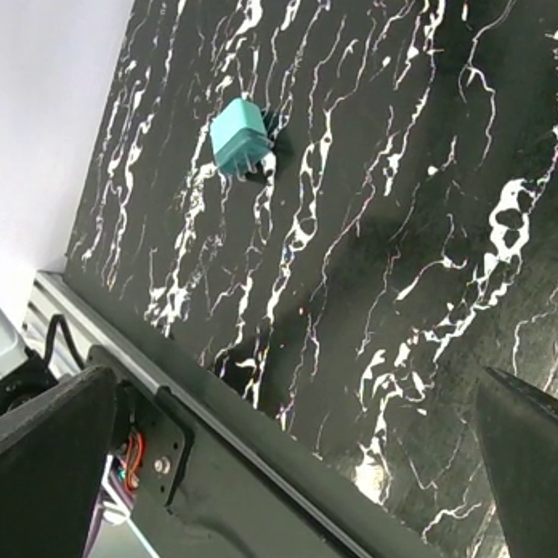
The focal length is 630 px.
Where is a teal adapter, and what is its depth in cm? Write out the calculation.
Position in the image: (239, 137)
Edge pixels: (228, 105), (250, 172)
Size in pixels = √((250 − 228)² + (172 − 105)²) = 71 px
True size ≈ 5.4 cm
Distance from the camera = focal length × true size / size in pixels = 630 × 5.4 / 71 = 47.9 cm
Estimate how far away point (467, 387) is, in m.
0.340
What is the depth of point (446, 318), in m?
0.354
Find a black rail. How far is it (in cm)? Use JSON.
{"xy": [310, 502], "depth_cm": 42.2}
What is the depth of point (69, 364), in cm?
65.7
